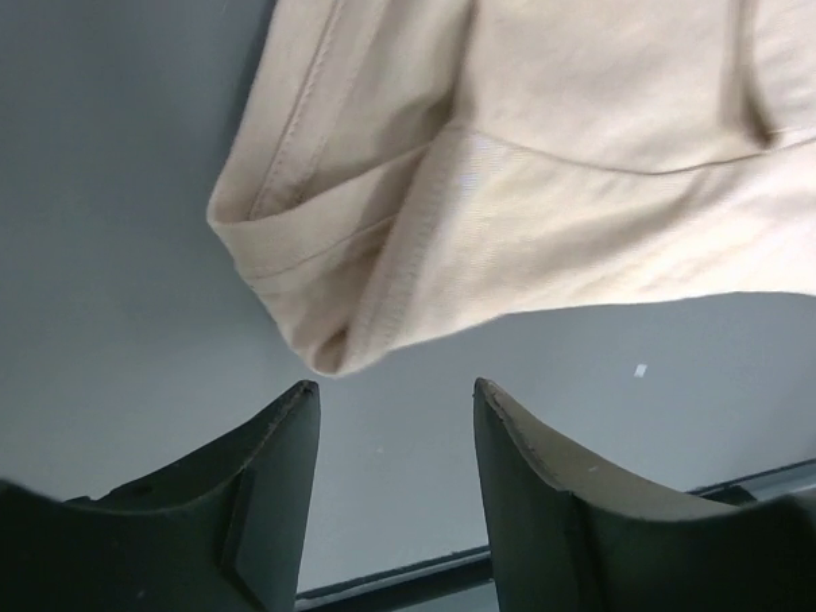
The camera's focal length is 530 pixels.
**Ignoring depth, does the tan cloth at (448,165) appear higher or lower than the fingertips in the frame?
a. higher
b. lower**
a.

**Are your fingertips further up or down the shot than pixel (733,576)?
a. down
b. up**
b.

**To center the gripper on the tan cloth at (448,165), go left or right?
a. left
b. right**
b.

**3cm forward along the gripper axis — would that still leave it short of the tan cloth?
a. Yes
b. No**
a.

